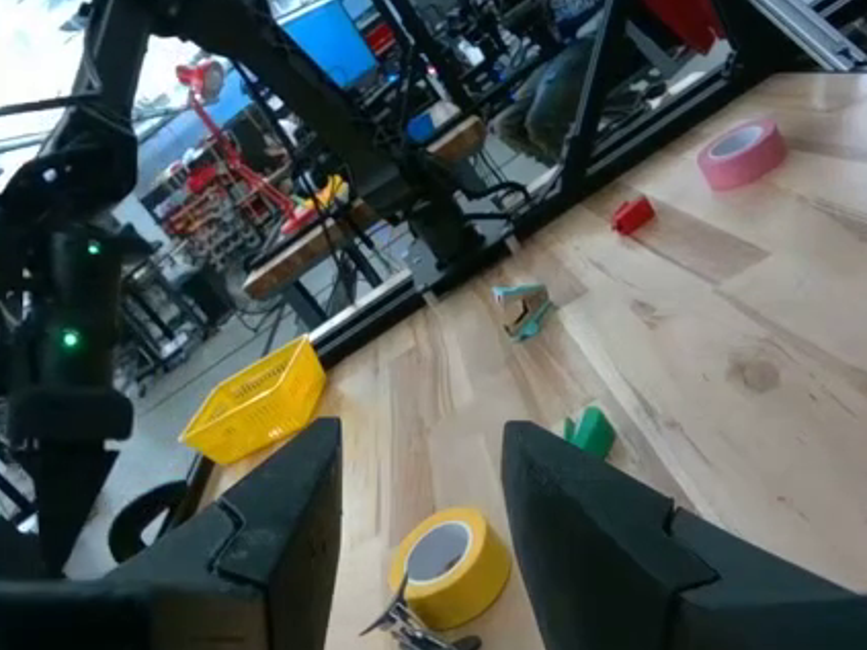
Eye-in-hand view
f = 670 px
Tell the distance of the fingers tips to the yellow roll @ (449,564). In cm, please. Number only.
=> 25.4
